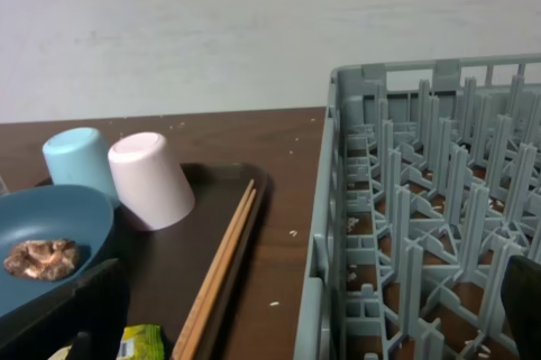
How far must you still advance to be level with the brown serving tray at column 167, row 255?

Looks like 201 millimetres.

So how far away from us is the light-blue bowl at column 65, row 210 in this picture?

Close to 368 millimetres.

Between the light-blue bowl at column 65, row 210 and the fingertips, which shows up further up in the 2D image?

The light-blue bowl at column 65, row 210 is further up in the 2D image.

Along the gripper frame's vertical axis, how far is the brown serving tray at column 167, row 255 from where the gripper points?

Move 156 millimetres down.

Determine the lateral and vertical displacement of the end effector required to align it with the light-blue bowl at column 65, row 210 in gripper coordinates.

Move the gripper 258 millimetres to the left and 131 millimetres down.

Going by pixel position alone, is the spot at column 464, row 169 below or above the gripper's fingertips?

The spot at column 464, row 169 appears above the gripper's fingertips in the photo.

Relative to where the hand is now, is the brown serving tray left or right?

Confirmed: left.

